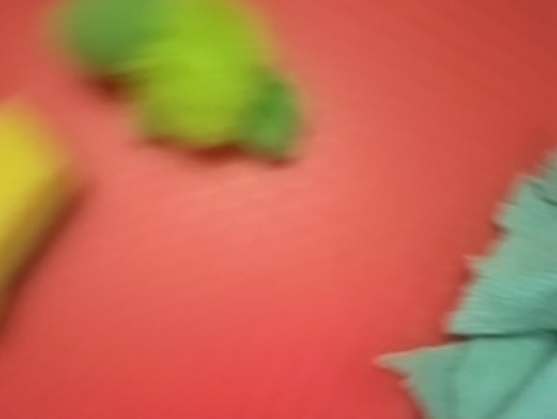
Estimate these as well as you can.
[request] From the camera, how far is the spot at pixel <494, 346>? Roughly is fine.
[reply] 213mm from the camera.
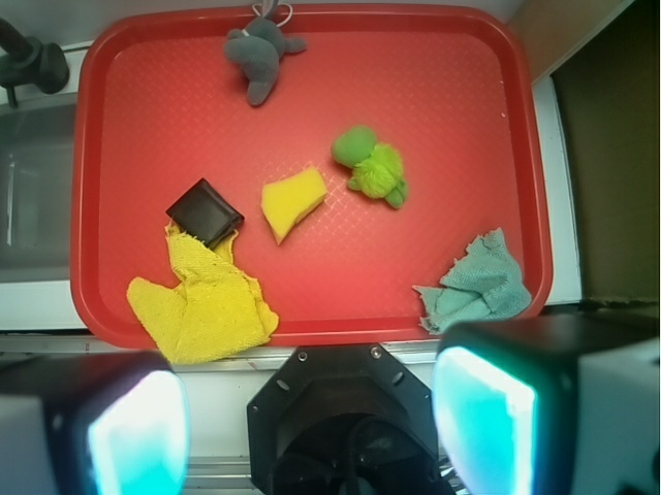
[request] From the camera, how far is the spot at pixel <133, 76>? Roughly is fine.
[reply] 325mm from the camera.
